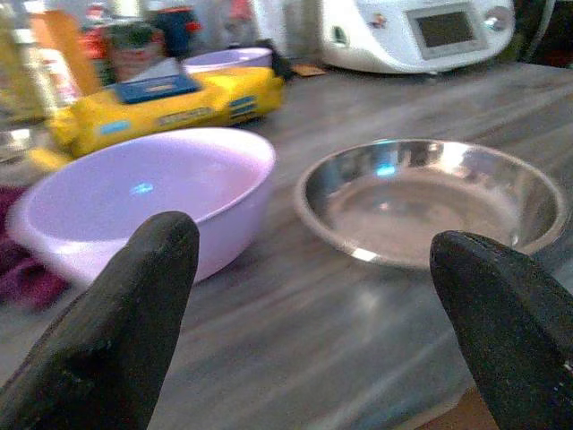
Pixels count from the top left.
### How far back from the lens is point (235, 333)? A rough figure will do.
It's about 18 cm away.

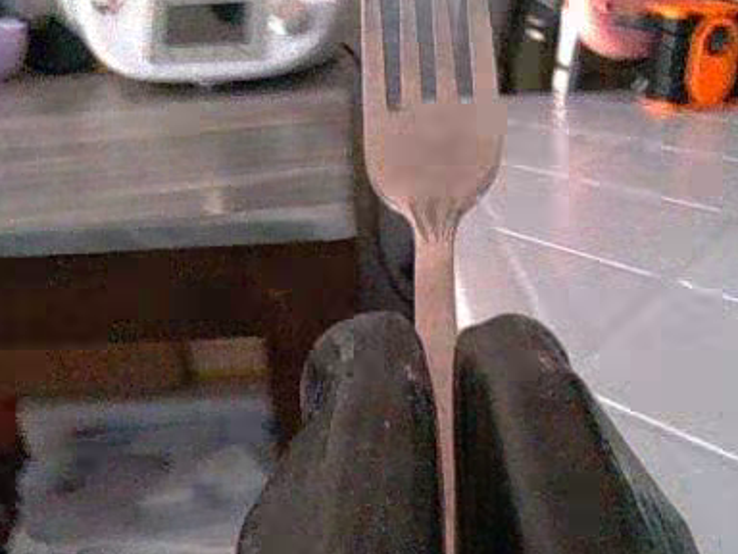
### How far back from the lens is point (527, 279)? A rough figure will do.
It's about 36 cm away.

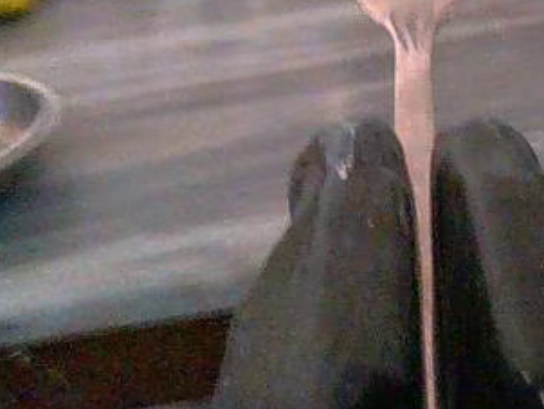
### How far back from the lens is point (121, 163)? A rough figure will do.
It's about 36 cm away.

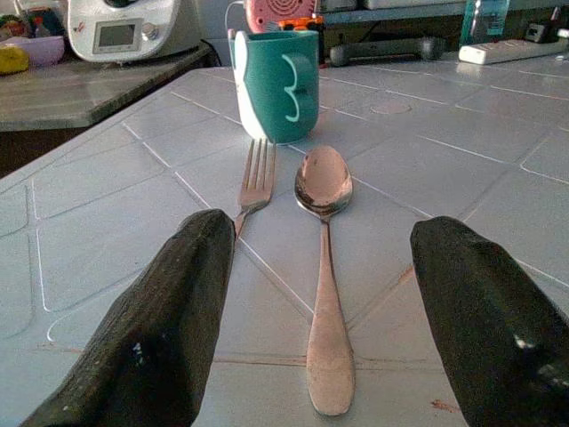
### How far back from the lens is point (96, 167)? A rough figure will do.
It's about 34 cm away.

